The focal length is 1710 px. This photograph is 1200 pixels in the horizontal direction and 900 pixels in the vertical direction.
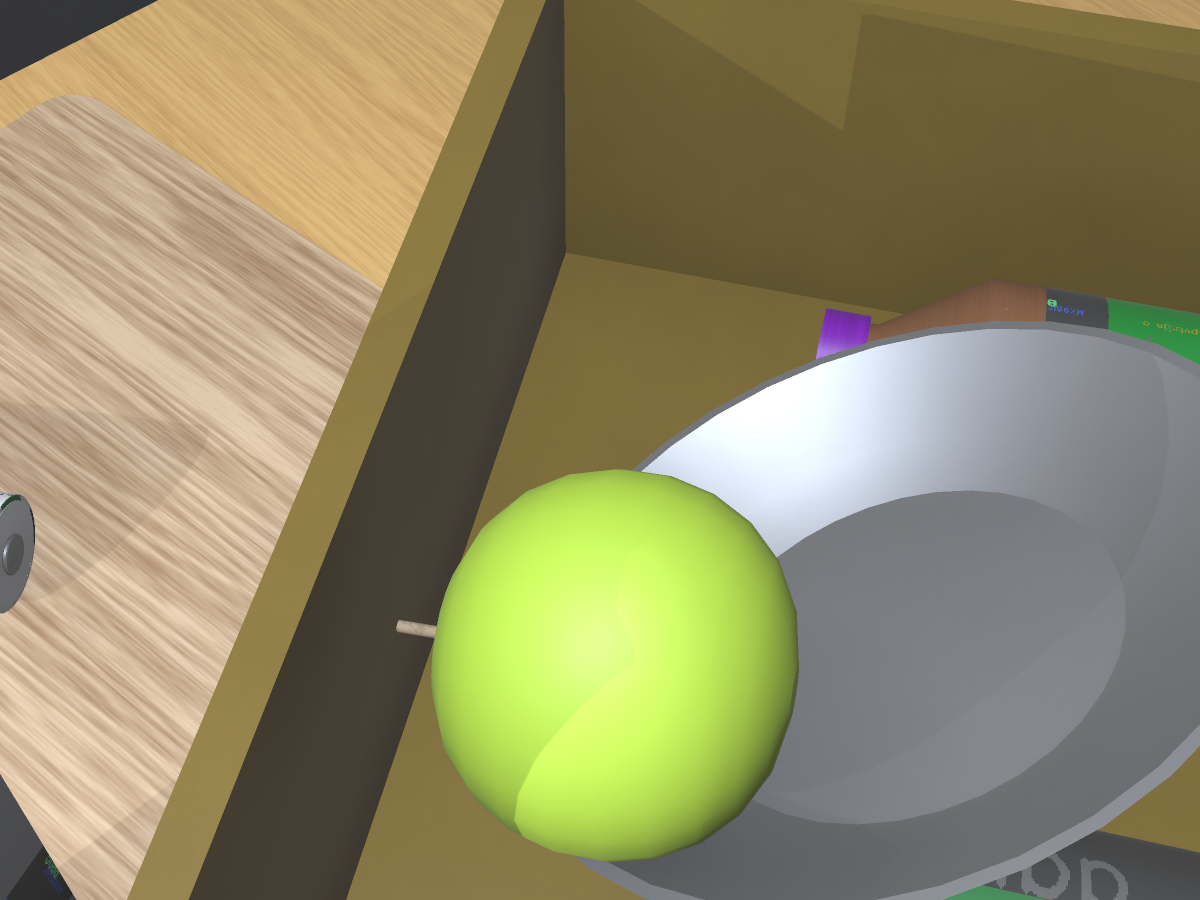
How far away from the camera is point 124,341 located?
21.14 inches

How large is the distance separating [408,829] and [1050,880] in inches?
6.55

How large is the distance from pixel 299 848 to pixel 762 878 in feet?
0.354

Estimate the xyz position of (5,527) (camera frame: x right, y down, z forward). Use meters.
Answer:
(-0.161, 0.021, 0.464)

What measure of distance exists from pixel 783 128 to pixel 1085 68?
0.086 metres

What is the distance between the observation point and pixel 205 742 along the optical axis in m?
0.322

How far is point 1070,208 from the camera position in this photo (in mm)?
493

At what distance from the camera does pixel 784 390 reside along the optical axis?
43.1 centimetres

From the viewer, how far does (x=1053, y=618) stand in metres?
0.360

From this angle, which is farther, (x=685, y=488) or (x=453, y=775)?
(x=453, y=775)

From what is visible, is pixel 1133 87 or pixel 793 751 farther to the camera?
pixel 1133 87

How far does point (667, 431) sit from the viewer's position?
514 mm

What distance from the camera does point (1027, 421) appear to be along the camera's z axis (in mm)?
400

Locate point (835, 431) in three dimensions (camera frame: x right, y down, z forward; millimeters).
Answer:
(58, -5, 424)

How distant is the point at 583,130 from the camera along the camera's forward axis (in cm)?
51.3

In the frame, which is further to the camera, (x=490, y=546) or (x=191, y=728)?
(x=191, y=728)

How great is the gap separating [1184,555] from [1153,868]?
6.6 cm
